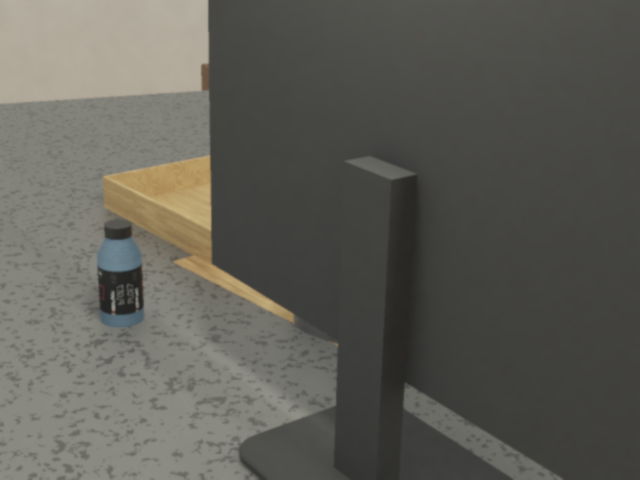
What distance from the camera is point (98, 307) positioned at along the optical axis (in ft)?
3.881

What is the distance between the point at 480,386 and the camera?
2.434ft

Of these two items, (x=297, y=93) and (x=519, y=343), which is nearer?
(x=519, y=343)

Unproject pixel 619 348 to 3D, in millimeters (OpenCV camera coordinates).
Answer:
(184, 67, 632)

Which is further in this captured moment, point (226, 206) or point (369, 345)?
point (226, 206)

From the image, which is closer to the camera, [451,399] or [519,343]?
[519,343]

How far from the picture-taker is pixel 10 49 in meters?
4.197

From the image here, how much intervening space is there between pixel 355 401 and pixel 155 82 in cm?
374.4

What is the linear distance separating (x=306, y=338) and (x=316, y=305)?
9.20 inches

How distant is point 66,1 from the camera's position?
4.192m

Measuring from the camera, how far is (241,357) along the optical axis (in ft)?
3.531

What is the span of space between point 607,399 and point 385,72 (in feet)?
0.928

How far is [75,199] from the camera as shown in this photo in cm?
153.6

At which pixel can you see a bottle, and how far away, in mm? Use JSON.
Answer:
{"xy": [120, 276], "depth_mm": 1114}

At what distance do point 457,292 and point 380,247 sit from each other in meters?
0.066

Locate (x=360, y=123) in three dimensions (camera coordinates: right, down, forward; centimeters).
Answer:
(3.1, -9.0, 79.4)

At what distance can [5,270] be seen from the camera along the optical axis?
1.278 m

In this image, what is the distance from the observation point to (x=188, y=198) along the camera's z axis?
1.543m
